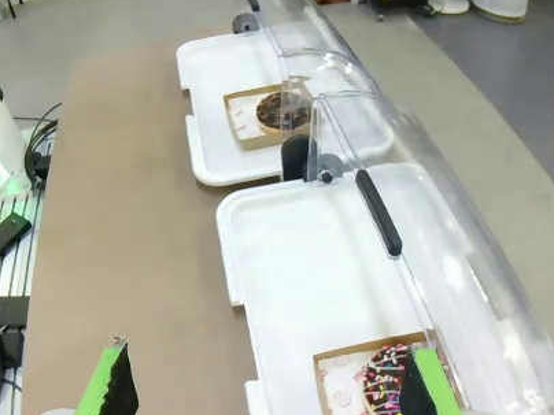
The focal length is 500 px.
Of the spot at <546, 139> and the spot at <399, 219>, the one nearer the lens is the spot at <399, 219>.
Of the spot at <95, 107> and the spot at <476, 388>, the one nearer the lens is the spot at <476, 388>.
Of the spot at <7, 188> and the spot at <69, 296>, the one nearer the lens is the spot at <69, 296>.
Relative to the camera, the spot at <551, 88> sits at a depth of 2.464 m.
The segment joining the spot at <551, 88> and the spot at <7, 188> has a length of 2.691 m.
distance from the spot at <476, 388> to the spot at <69, 296> is roughly 0.504 m
